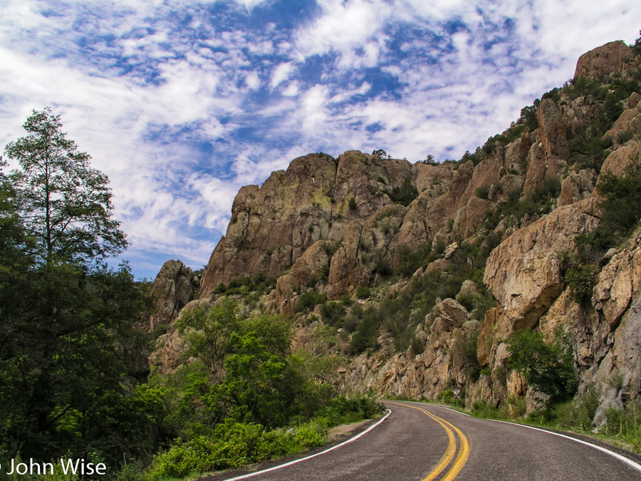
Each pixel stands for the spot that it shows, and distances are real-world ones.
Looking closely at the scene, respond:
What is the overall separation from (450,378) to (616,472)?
2637cm

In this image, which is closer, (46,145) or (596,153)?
(46,145)

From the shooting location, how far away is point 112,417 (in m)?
14.0

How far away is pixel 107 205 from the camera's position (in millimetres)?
15894

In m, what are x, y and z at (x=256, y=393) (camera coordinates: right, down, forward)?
(-2.88, 6.86, 17.62)

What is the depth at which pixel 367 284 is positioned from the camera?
59390 mm

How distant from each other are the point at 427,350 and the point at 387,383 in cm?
771

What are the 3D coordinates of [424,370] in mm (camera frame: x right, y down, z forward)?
(9163, 11528, 34613)

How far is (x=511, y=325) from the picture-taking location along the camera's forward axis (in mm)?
20745

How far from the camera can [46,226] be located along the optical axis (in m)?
14.7

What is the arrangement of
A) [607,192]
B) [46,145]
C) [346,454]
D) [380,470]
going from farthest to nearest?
[607,192]
[46,145]
[346,454]
[380,470]

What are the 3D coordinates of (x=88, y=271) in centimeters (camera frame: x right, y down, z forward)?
(-877, 119, 1497)

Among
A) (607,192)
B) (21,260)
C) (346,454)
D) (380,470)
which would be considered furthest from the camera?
(607,192)

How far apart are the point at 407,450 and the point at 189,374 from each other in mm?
12803

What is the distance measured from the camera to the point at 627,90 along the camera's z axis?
41272 mm

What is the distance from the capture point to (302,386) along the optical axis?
19351 millimetres

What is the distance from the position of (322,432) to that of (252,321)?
10389 mm

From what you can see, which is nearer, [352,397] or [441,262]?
[352,397]

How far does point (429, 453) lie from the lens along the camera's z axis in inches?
306

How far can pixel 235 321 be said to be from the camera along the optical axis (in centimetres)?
2058

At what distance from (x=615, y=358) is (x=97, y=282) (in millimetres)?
17730

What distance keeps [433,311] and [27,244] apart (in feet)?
110
